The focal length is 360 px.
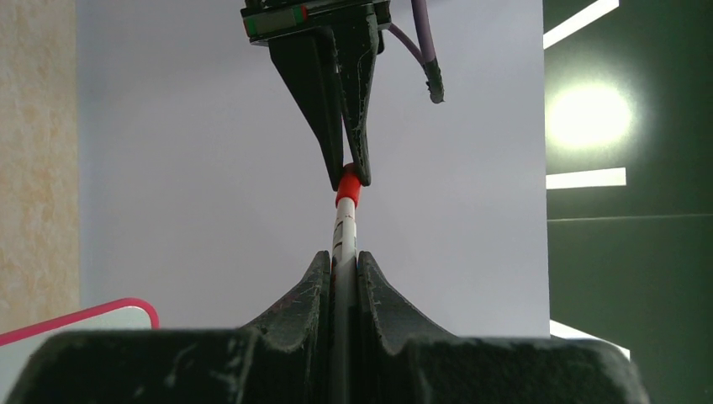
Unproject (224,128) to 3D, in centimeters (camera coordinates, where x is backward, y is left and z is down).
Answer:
(-68.2, 25.0, -14.3)

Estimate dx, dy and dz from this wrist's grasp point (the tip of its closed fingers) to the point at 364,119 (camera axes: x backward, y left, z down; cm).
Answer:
(-3.2, -0.8, -6.3)

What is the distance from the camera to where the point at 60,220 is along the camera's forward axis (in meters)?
0.550

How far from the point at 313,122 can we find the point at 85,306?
2.223 feet

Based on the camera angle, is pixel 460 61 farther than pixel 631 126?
No

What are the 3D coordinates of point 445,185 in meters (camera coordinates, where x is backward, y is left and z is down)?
(-0.760, -0.184, -0.039)

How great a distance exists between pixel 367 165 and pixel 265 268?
1.809 ft

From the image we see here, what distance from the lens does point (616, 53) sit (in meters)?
1.335

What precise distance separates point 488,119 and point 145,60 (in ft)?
2.240

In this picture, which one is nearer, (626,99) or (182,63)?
(182,63)

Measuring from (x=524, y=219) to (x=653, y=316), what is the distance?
1.911ft

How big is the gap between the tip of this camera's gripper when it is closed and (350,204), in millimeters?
32

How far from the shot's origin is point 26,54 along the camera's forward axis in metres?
0.488

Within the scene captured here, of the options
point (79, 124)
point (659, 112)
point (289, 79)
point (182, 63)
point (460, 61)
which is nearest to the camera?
point (289, 79)

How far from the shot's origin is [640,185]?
117.6cm

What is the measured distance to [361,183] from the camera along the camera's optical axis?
7.63 inches

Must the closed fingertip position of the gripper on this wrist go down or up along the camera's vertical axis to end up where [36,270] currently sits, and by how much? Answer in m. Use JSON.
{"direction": "down", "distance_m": 0.071}

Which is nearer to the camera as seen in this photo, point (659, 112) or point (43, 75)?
point (43, 75)

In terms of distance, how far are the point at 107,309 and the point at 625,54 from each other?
1689 millimetres

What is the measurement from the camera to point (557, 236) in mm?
956

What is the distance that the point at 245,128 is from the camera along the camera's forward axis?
2.263 ft

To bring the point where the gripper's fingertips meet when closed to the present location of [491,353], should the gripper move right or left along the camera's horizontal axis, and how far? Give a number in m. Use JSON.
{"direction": "right", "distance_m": 0.016}

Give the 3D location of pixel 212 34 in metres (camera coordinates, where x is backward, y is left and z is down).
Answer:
(-0.680, 0.273, -0.319)

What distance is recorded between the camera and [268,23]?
16.8cm

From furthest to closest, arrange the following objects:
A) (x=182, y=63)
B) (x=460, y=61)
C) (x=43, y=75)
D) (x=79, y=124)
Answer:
(x=460, y=61) > (x=182, y=63) > (x=79, y=124) > (x=43, y=75)

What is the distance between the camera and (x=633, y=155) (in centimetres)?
121.5

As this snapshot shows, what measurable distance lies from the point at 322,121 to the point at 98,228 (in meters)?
0.634
